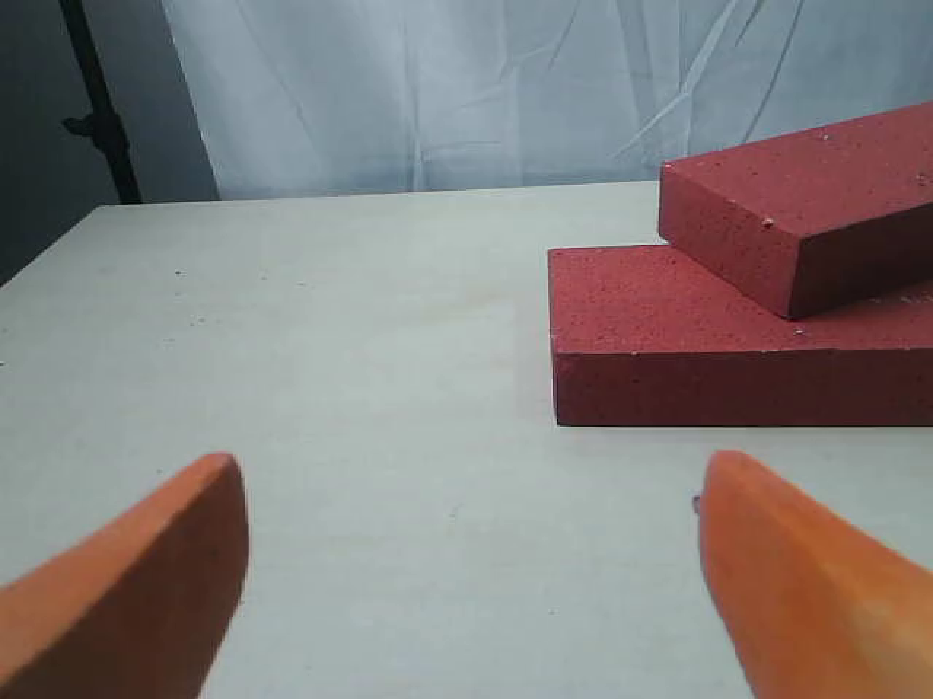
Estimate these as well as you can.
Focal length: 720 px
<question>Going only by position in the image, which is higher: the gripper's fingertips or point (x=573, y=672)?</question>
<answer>the gripper's fingertips</answer>
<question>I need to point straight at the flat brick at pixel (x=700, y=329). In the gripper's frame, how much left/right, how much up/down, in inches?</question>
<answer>right by 5; down by 3</answer>
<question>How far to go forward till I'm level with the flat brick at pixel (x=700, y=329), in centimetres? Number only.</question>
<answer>25</answer>
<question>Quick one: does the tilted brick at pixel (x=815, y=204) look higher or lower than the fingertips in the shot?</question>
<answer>higher</answer>
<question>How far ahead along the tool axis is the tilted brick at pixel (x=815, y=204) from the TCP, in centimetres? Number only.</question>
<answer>27</answer>
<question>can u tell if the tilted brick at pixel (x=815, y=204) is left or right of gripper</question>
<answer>right</answer>
